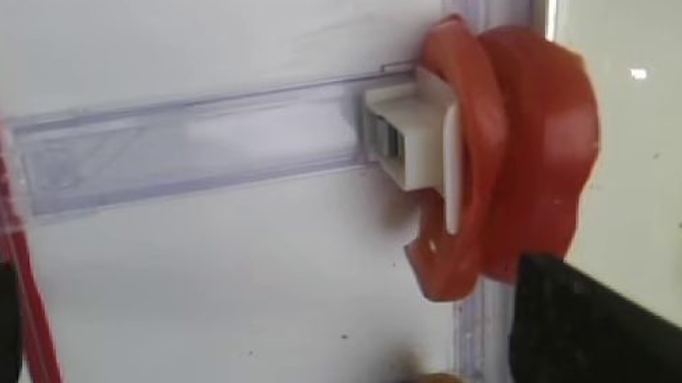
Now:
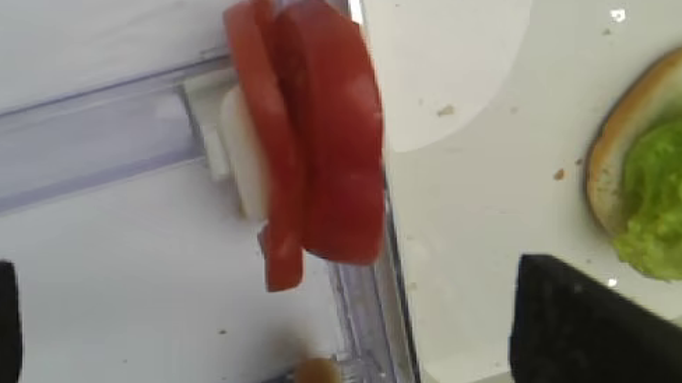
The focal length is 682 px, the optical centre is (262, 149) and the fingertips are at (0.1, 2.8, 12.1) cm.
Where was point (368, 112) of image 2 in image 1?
[585, 141]
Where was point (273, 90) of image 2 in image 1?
[497, 108]
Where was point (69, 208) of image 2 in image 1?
[229, 201]
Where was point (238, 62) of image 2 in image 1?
[459, 78]
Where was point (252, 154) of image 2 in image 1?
[458, 167]
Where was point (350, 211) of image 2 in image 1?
[544, 233]
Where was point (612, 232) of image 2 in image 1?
out of view
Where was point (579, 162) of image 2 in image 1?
out of view
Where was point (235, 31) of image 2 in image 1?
[457, 49]
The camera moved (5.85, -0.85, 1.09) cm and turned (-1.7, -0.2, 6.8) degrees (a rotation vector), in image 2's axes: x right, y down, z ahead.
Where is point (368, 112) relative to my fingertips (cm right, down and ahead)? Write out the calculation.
In image 1: (585, 141)
Lens distortion: small
Corrected for the turn = (585, 141) rotated by (1.7, 0.2, -6.8) degrees = (584, 82)
Parallax in x = 584 − 368 = 216 px
Pixels from centre = 584 − 262 = 322 px
Depth = (focal length × move right − pixels from centre × move ahead) ÷ parallax = (682 × 5.85 − 322 × 1.09) ÷ 216 = (3989.7 − 350.98) ÷ 216 = 3638.72 ÷ 216 = 16.8 cm
Right of the camera = (x − centre x) × depth ÷ focal length = (368 − 262) × 16.8 ÷ 682 = 2.6 cm
Down from the camera = (y − centre y) × depth ÷ focal length = (112 − 149) × 16.8 ÷ 682 = -0.9 cm
Offset = (right, down, depth) − fingertips = (2.6, -0.9, 16.8) − (0.1, 2.8, 12.1) = (2.5, -3.7, 4.7) cm
Between the fingers? no
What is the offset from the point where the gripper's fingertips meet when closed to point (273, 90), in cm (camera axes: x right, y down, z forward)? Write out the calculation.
In image 1: (497, 108)
Lens distortion: small
Corrected for the turn = (497, 108) rotated by (1.7, 0.2, -6.8) degrees = (493, 60)
Parallax in x = 493 − 273 = 220 px
Pixels from centre = 493 − 262 = 231 px
Depth = (focal length × move right − pixels from centre × move ahead) ÷ parallax = (682 × 5.85 − 231 × 1.09) ÷ 220 = (3989.7 − 251.79) ÷ 220 = 3737.91 ÷ 220 = 17.0 cm
Right of the camera = (x − centre x) × depth ÷ focal length = (273 − 262) × 17.0 ÷ 682 = 0.3 cm
Down from the camera = (y − centre y) × depth ÷ focal length = (90 − 149) × 17.0 ÷ 682 = -1.5 cm
Offset = (right, down, depth) − fingertips = (0.3, -1.5, 17.0) − (0.1, 2.8, 12.1) = (0.2, -4.3, 4.9) cm
Between the fingers? no
